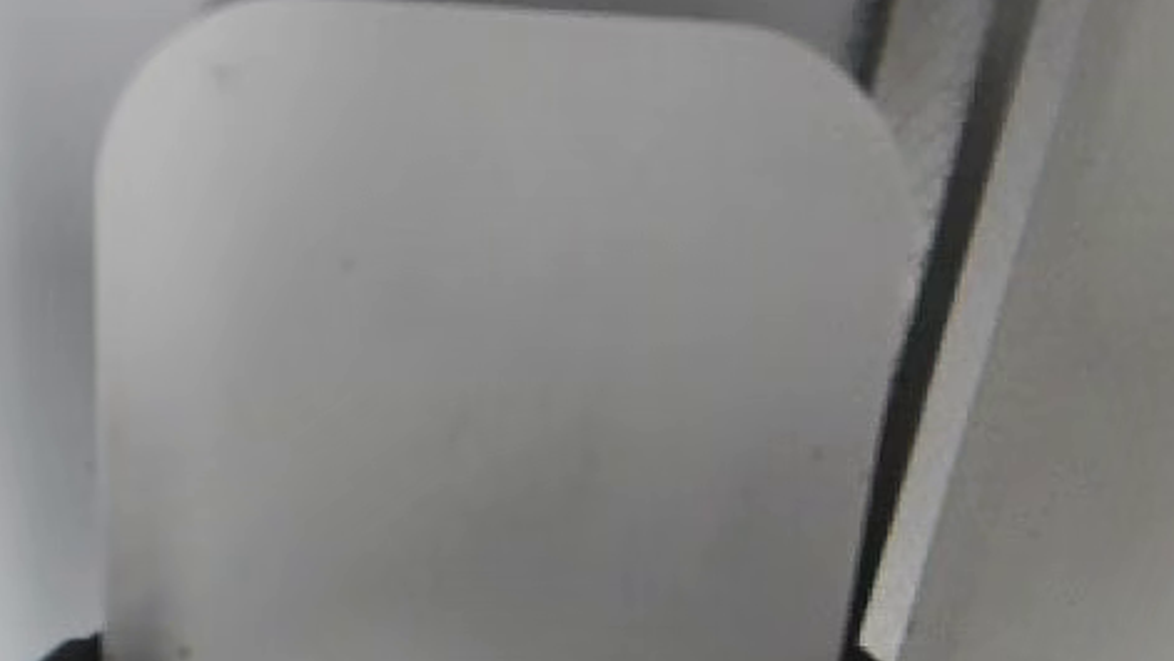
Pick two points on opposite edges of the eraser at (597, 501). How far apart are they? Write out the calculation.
Physical size: about 6.0 cm
Opposite edges: (100, 501), (866, 501)
Apparent size = 866 - 100 = 766 px
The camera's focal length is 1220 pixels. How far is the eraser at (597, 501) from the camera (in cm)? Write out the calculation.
Depth = focal length * physical size / apparent size = 1220 * 6.0 / 766 = 9.6 cm
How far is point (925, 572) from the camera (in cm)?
14.3
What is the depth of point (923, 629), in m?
0.146
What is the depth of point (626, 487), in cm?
9.4
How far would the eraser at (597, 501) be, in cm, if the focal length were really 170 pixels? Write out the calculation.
Depth = focal length * physical size / apparent size = 170 * 6.0 / 766 = 1.3 cm
